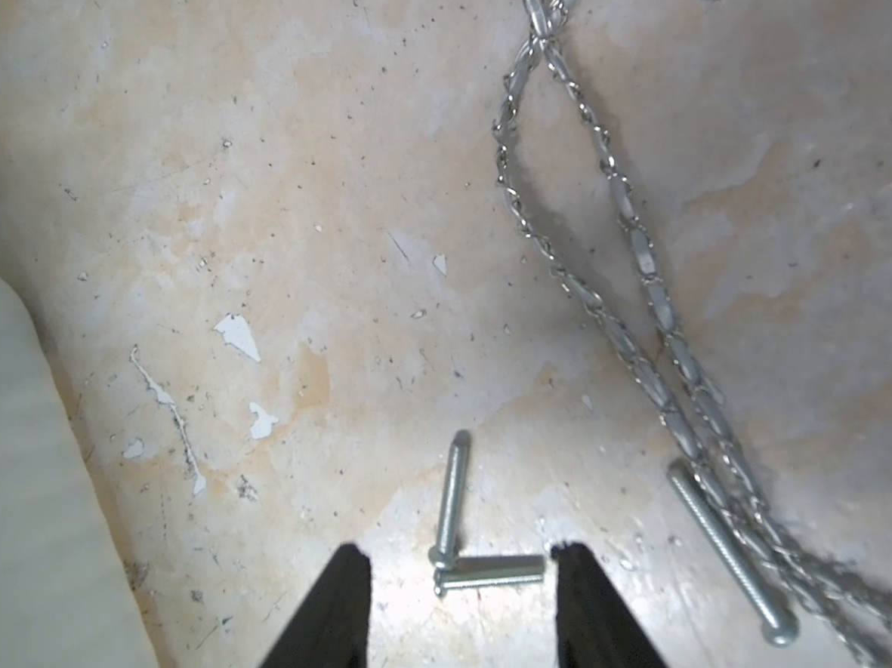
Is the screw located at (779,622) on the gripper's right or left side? Right.
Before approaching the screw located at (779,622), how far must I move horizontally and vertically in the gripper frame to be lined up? Right: 82 mm / down: 32 mm.
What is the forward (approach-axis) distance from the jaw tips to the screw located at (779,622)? 13 mm.
